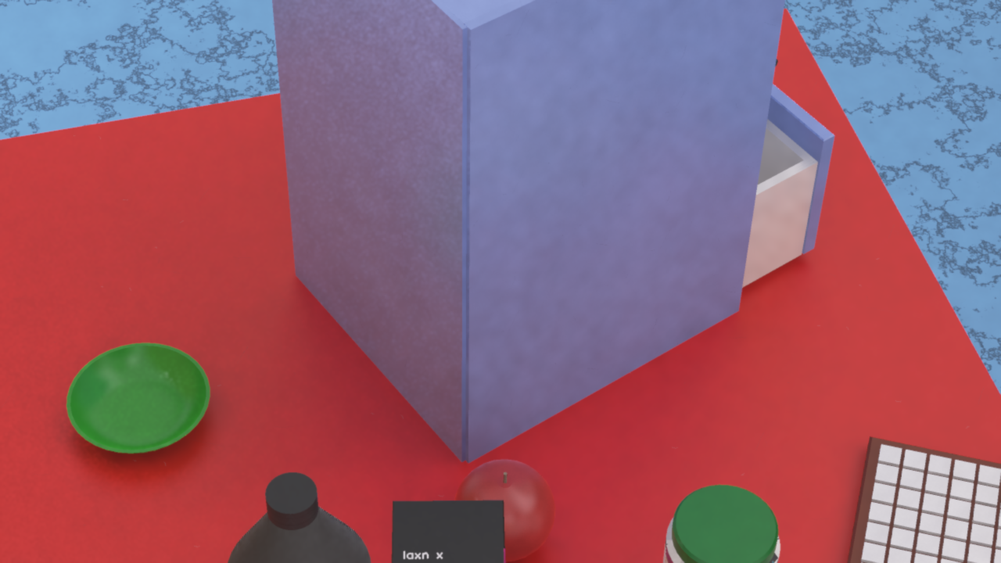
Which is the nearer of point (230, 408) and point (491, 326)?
point (491, 326)

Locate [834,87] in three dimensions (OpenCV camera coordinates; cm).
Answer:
(52.8, -30.6, 328.3)

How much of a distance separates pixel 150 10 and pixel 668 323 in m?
1.924

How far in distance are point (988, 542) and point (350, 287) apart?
0.526 m

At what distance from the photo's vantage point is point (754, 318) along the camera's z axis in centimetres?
171.2

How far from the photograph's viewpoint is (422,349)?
1.572 metres

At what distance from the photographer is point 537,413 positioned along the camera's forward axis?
63.90 inches

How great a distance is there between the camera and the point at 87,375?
1637mm

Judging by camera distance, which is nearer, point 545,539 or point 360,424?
point 545,539

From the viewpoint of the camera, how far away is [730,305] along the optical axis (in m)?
1.703

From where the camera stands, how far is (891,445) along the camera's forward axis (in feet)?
5.272

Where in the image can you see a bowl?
(138, 398)

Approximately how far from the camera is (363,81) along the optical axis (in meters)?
1.446

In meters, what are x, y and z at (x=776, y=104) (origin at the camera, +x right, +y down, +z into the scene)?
(0.224, -0.144, 1.685)

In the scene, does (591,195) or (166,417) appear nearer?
(591,195)

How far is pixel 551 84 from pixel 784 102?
14.54 inches

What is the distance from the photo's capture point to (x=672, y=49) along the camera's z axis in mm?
1428

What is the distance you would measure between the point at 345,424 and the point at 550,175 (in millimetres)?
313
